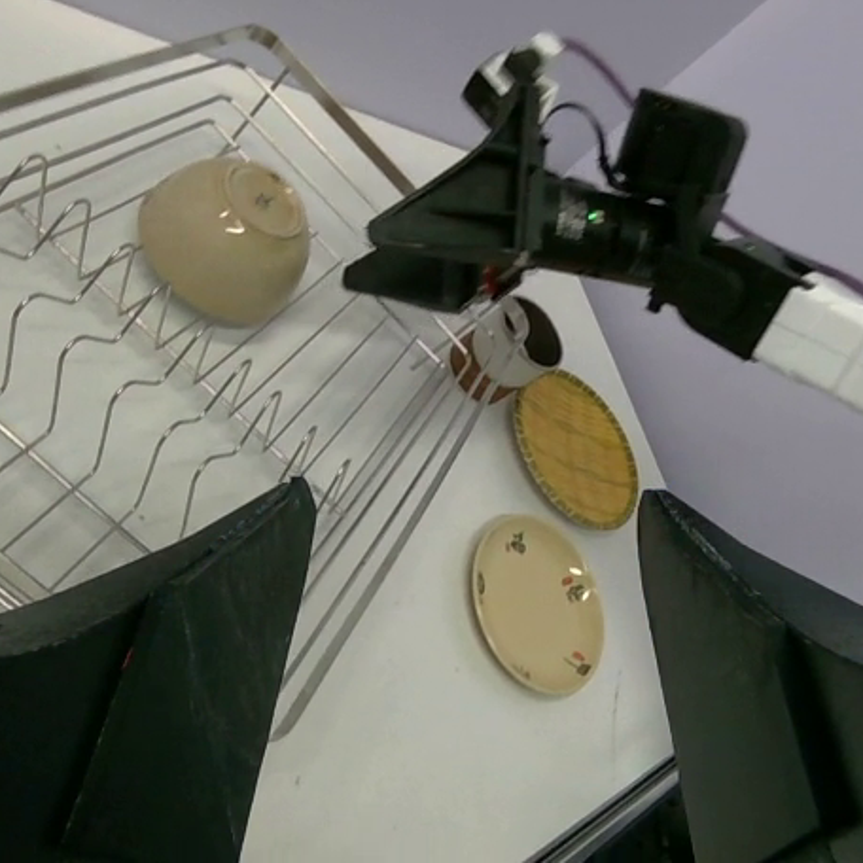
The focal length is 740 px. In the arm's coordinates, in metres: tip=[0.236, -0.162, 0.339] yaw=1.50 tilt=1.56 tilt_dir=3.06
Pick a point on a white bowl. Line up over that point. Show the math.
White bowl: pixel (226, 237)
Where the gripper would land: (3, 773)
Gap right in the picture ≈ -0.011 m (as if seen from straight overhead; perspective puts the point's pixel right of the landing spot)
Gap up in the picture ≈ 0.303 m
Picture right, in the arm's axes = (cos(yaw), sin(yaw)) = (cos(1.50), sin(1.50)) = (0.071, 0.997)
Picture up, in the arm's axes = (-sin(yaw), cos(yaw)) = (-0.997, 0.071)
Move = gap right · picture right + gap up · picture up = -0.011 · (0.071, 0.997) + 0.303 · (-0.997, 0.071) = (-0.303, 0.011) m
Target = tip + move = (0.236, -0.162) + (-0.303, 0.011) = (-0.067, -0.151) m
Length of the move = √((-0.303)² + 0.011²) = 0.303 m
Lined up before moving (within 0.02 m)? 0.303 ≥ 0.02, so no
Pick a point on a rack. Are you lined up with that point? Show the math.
Rack: pixel (86, 422)
Where the gripper would land: (3, 773)
Gap right in the picture ≈ -0.031 m (as if seen from straight overhead; perspective puts the point's pixel right of the landing spot)
Gap up in the picture ≈ 0.184 m
Picture right, in the arm's axes = (cos(yaw), sin(yaw)) = (cos(1.50), sin(1.50)) = (0.071, 0.997)
Picture up, in the arm's axes = (-sin(yaw), cos(yaw)) = (-0.997, 0.071)
Move = gap right · picture right + gap up · picture up = -0.031 · (0.071, 0.997) + 0.184 · (-0.997, 0.071) = (-0.186, -0.018) m
Target = tip + move = (0.236, -0.162) + (-0.186, -0.018) = (0.050, -0.180) m
Length of the move = √((-0.186)² + (-0.018)²) = 0.187 m
Lined up (within 0.02 m)? 0.187 ≥ 0.02, so no
